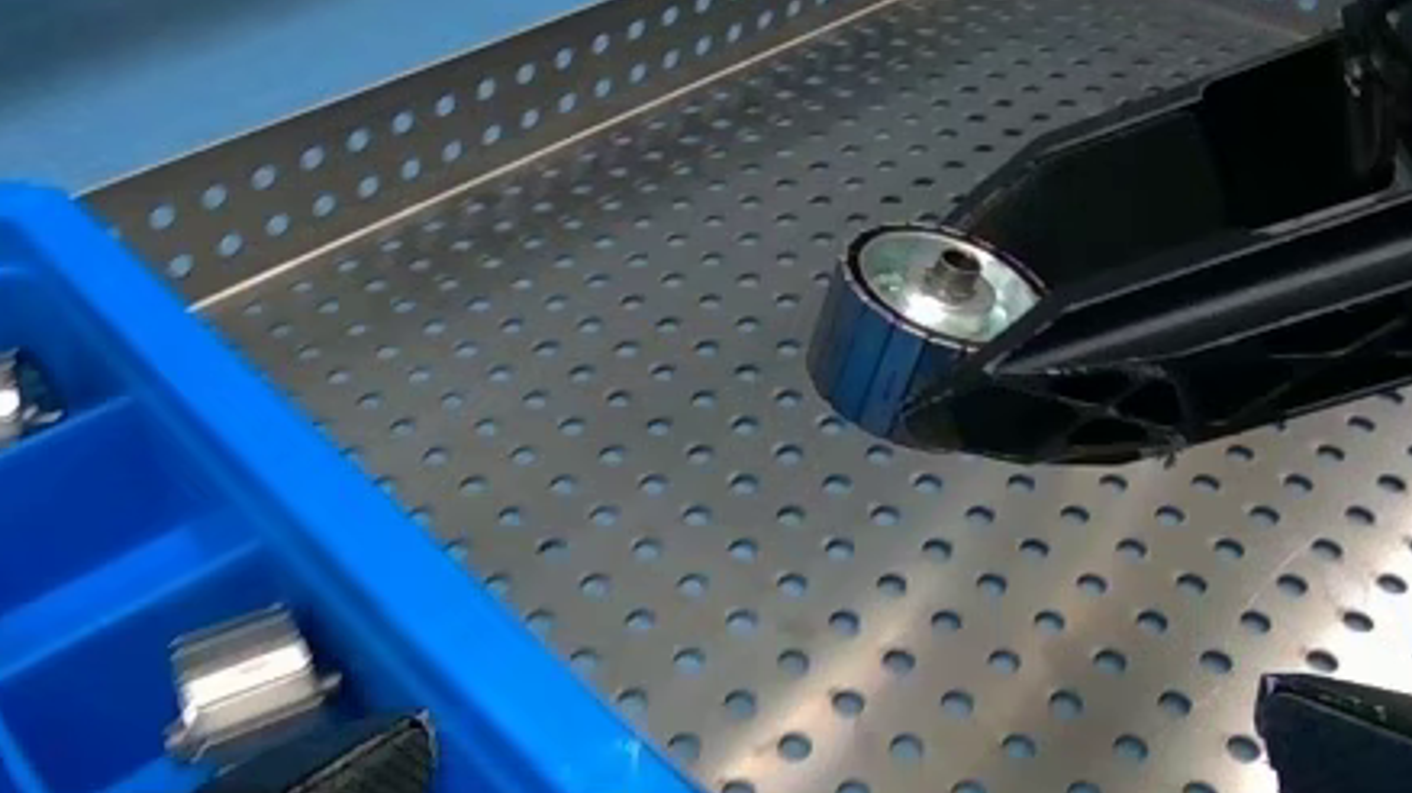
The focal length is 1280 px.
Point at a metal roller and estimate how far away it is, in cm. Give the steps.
Position in the image: (923, 294)
Edges: (819, 388), (979, 243)
Size in pixels = sqrt((979 - 819)**2 + (388 - 243)**2) = 216 px
Actual size ~ 3.2 cm
Distance from the camera = focal length * actual size / size in pixels = 1280 * 3.2 / 216 = 19.0 cm
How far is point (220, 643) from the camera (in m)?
0.213
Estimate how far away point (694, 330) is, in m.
0.321
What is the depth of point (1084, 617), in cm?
25.7
